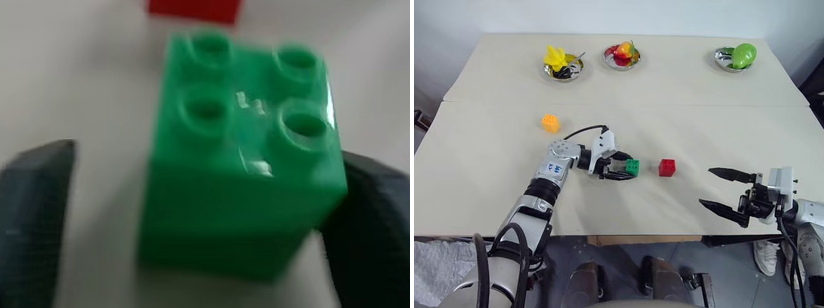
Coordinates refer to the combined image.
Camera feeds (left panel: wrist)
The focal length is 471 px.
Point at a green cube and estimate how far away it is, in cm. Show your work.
Pixel: (240, 156)
Edges: (152, 145), (345, 173)
Apparent size = sqrt((345 - 152)**2 + (173 - 145)**2) = 195 px
Actual size ~ 3.3 cm
Distance from the camera = focal length * actual size / apparent size = 471 * 3.3 / 195 = 8.0 cm
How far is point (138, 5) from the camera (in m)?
0.17
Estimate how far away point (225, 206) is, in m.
0.08
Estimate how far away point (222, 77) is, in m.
0.09
